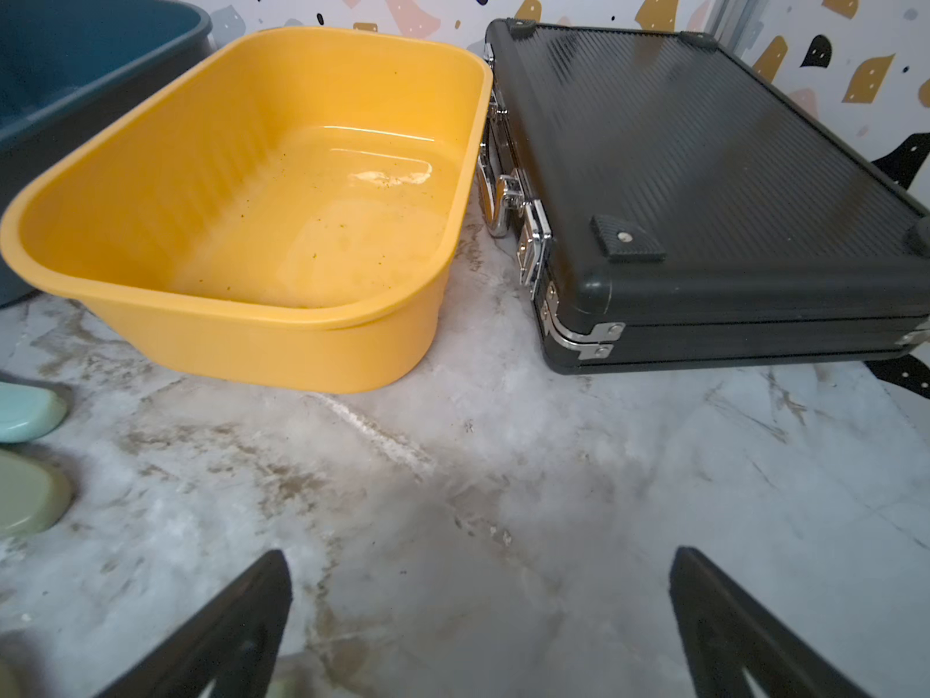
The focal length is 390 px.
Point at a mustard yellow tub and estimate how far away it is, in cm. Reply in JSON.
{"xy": [249, 224], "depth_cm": 23.9}
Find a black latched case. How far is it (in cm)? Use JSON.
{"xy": [718, 241], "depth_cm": 17.1}
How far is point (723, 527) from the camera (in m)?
0.161
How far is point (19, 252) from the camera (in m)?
0.126
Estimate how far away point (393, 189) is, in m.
0.271
